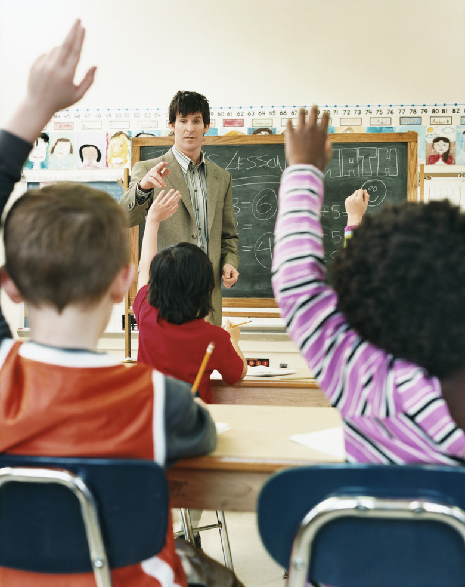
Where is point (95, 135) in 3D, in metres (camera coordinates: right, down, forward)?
(-1.10, -1.26, 4.40)

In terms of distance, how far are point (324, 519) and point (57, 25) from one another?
187 inches

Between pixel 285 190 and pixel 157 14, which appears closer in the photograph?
pixel 285 190

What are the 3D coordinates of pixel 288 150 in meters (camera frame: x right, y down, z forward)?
(0.09, -0.22, 0.85)

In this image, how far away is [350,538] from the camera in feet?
2.25

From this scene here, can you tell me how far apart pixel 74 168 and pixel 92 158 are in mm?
170

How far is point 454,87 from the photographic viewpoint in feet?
13.4

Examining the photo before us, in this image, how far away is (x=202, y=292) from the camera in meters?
1.73

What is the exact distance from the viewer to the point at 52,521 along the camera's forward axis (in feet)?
2.37

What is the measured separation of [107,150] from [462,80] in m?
2.77

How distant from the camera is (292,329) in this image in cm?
77

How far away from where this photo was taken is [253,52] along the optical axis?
167 inches

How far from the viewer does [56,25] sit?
4.43 metres

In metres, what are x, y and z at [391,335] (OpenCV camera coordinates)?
(0.21, 0.06, 0.73)

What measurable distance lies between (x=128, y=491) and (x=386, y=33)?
428 cm

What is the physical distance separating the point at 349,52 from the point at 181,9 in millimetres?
1354

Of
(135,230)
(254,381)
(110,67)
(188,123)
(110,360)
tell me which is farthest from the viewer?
(110,67)

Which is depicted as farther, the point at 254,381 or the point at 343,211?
the point at 343,211

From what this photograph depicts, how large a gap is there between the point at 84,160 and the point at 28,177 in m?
0.49

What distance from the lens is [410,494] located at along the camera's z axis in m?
0.64

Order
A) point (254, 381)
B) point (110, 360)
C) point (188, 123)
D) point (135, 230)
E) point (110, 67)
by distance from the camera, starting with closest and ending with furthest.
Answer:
1. point (110, 360)
2. point (254, 381)
3. point (188, 123)
4. point (135, 230)
5. point (110, 67)

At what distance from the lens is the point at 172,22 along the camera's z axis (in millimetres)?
4305

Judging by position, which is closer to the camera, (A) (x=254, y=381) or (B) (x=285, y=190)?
(B) (x=285, y=190)
